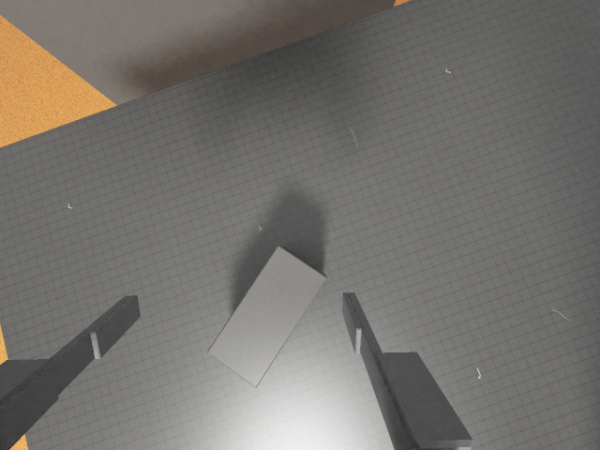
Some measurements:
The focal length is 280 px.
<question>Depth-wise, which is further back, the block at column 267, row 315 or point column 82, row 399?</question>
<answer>Point column 82, row 399</answer>
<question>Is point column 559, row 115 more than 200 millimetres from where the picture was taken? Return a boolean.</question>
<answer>True</answer>
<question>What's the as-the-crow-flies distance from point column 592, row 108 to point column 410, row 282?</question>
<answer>Approx. 240 millimetres</answer>
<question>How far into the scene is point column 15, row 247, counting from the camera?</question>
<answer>Approx. 273 millimetres</answer>
